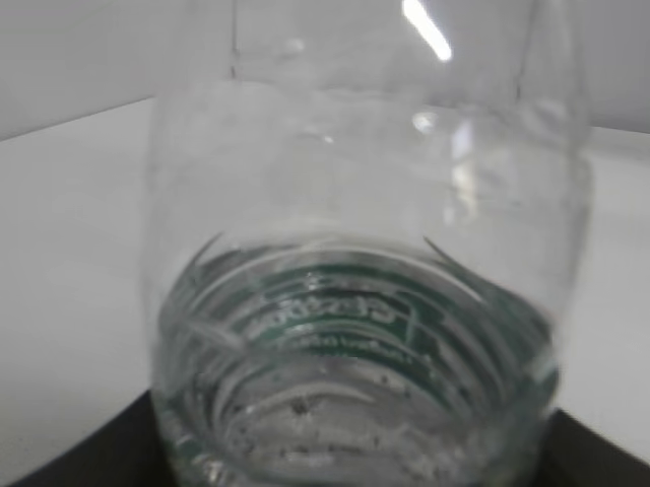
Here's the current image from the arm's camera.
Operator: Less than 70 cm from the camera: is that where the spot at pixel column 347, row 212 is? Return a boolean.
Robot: True
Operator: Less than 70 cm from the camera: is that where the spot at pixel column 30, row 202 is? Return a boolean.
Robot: True
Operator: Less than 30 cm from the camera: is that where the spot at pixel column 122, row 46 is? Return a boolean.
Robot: False
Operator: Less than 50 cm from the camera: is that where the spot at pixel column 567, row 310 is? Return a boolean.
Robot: True
